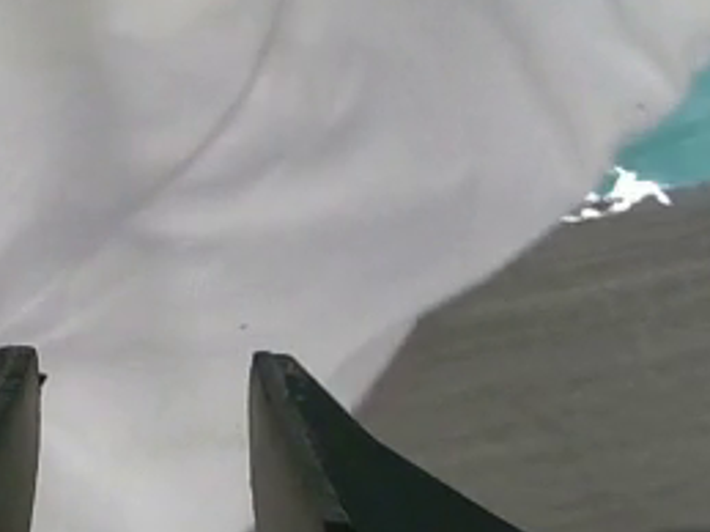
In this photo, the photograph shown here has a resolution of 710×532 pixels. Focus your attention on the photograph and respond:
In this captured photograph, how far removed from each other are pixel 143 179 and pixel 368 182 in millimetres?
50

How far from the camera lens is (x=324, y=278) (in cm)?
24.4

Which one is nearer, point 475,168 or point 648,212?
point 475,168

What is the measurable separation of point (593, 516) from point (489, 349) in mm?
51

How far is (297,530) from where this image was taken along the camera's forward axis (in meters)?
0.10

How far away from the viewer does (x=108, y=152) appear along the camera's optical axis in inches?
9.19

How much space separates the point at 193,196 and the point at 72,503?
0.257 feet

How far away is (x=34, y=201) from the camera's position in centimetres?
23.4

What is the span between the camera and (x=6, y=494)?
115 mm

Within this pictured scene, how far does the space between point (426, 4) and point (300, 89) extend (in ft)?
0.11

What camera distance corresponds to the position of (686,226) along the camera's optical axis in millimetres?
264

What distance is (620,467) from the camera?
0.905 feet

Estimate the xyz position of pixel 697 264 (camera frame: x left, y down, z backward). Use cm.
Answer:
(-7.8, 0.0, -26.6)

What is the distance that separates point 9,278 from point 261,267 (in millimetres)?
58

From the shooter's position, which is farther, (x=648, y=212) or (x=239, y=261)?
(x=648, y=212)

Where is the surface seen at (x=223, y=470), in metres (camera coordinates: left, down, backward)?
(0.031, 0.047, -0.247)

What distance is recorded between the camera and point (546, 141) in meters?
0.24

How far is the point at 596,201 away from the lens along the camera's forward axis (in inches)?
10.27

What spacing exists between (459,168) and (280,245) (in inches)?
1.65

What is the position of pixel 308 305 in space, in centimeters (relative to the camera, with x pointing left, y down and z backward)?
(1.1, 0.9, -24.4)

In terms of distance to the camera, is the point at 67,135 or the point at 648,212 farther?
the point at 648,212
